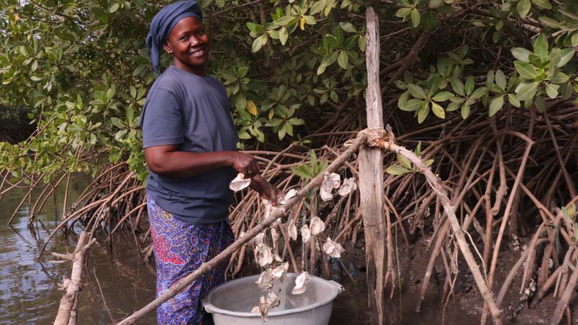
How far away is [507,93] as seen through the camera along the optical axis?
8.02 feet

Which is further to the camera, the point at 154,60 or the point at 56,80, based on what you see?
the point at 56,80

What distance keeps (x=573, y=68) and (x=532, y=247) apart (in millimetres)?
773

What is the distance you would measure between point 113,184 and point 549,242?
3879 millimetres

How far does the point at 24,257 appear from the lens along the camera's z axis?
448cm

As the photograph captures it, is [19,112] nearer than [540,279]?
No

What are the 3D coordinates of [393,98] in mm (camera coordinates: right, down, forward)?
(657, -401, 3598)

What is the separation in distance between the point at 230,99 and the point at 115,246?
80.5 inches

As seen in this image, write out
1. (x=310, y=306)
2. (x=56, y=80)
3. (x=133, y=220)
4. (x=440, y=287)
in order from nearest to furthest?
(x=310, y=306)
(x=440, y=287)
(x=56, y=80)
(x=133, y=220)

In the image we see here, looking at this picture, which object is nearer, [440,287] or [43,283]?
[440,287]

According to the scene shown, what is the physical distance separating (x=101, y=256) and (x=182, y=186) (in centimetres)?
288

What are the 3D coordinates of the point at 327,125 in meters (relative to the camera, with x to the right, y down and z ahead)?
(0.26, -0.25, 3.96)

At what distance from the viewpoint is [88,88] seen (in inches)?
161

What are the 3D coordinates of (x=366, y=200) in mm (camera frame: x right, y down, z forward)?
(296, 146, 2188)

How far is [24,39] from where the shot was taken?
4020 mm

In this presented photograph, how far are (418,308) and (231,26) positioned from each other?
2166 millimetres

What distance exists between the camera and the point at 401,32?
140 inches

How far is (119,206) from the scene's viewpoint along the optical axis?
16.7ft

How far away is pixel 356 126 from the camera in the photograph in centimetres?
386

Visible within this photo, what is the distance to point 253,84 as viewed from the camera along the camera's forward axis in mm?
3334

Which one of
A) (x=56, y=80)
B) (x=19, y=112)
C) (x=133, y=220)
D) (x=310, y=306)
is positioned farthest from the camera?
(x=19, y=112)

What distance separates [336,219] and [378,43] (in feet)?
5.18

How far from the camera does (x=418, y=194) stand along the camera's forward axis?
352cm
